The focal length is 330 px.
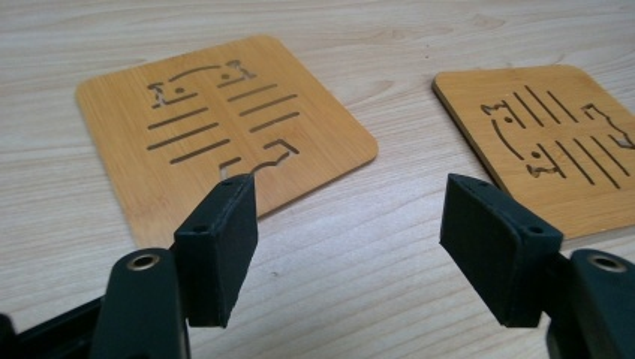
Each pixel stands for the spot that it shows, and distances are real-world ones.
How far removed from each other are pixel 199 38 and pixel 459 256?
0.239 m

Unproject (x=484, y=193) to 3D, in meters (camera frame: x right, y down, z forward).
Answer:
(0.044, 0.004, 0.086)

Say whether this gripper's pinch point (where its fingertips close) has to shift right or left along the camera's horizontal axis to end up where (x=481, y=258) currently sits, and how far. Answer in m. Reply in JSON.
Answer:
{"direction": "right", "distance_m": 0.032}

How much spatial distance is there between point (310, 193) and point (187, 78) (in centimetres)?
11.9

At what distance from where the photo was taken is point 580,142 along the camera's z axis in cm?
21.5

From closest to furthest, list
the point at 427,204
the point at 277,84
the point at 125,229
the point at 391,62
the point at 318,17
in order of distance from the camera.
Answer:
the point at 125,229 → the point at 427,204 → the point at 277,84 → the point at 391,62 → the point at 318,17

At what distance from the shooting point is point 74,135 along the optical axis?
0.180 meters

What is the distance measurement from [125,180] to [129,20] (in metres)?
0.154

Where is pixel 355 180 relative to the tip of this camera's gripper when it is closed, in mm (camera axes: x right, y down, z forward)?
(12, -7, 71)

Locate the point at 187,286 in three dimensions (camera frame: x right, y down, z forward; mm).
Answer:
(-28, 23, 71)

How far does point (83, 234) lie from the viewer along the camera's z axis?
0.488ft

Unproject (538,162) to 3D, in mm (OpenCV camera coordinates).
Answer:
(138, -11, 201)

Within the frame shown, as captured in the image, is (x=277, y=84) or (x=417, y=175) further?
(x=277, y=84)

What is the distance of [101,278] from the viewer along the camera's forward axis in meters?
0.138

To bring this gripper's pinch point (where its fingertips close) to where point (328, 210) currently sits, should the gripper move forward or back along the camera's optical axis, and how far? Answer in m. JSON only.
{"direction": "forward", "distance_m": 0.058}

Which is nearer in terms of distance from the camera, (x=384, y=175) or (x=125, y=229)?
(x=125, y=229)

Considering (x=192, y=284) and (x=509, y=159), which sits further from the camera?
(x=509, y=159)

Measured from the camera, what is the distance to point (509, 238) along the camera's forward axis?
0.231 feet

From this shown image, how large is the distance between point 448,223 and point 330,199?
8.4cm

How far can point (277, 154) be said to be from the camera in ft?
0.618

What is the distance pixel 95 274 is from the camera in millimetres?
139

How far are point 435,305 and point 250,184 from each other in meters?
0.106

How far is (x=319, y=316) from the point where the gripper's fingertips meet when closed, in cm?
5.9

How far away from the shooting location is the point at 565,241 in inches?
6.91

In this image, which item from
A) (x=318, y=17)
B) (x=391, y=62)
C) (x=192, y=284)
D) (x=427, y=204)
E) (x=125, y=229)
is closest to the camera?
(x=192, y=284)

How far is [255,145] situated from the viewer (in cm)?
19.0

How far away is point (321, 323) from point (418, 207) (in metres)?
0.082
